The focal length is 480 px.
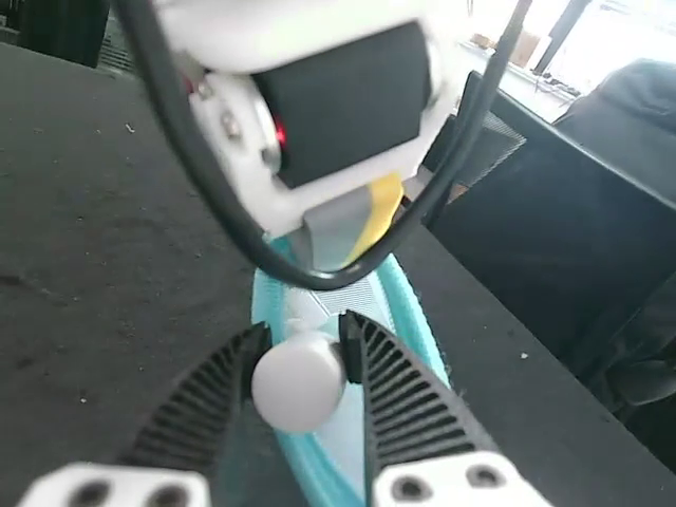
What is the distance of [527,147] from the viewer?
722 millimetres

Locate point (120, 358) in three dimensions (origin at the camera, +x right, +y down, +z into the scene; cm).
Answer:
(-10.2, 5.3, 23.2)

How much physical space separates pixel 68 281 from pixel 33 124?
0.168 metres

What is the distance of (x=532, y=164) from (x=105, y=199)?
1.986 ft

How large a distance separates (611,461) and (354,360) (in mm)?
318

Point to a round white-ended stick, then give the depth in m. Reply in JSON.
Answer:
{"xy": [300, 382], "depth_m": 0.117}

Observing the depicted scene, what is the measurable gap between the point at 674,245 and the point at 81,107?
2.162 feet

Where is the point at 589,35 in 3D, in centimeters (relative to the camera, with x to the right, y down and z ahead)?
(122.7, -101.6, 228.2)

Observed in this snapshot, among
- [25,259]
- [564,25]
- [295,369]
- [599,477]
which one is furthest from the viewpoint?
[564,25]

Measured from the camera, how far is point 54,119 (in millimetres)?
367

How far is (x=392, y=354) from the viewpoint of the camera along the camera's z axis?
0.112 meters

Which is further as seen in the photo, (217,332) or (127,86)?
(127,86)

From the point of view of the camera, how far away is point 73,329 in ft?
0.766

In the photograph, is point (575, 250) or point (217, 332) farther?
point (575, 250)

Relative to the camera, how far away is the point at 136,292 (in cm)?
26.7

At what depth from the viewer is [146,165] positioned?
37.2cm

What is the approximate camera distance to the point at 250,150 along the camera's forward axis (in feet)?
0.311

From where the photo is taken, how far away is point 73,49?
130.9 centimetres
